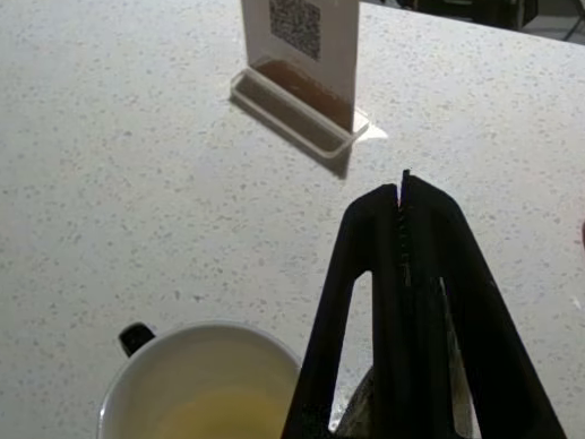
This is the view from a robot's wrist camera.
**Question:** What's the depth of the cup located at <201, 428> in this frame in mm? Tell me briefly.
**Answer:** Looks like 366 mm.

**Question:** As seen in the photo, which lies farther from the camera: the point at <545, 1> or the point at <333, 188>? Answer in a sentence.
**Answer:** My answer is the point at <545, 1>.

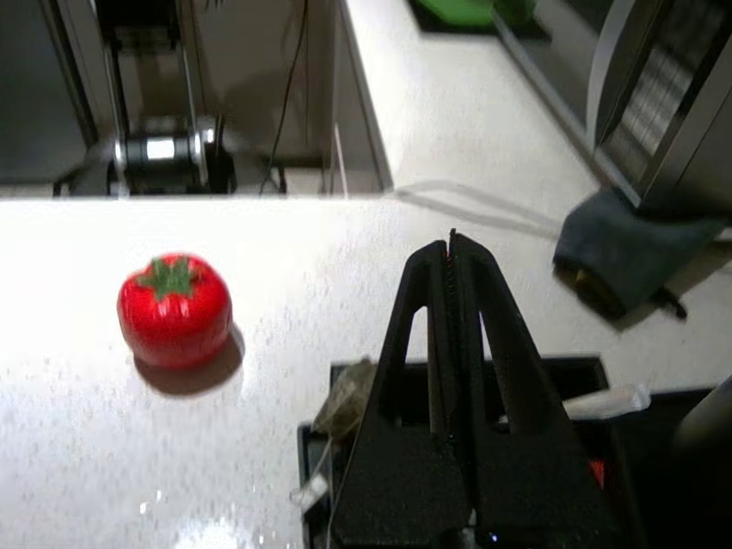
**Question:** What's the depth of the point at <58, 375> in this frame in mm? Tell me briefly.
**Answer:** Looks like 403 mm.

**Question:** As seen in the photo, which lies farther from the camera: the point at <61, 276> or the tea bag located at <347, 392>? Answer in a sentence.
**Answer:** My answer is the point at <61, 276>.

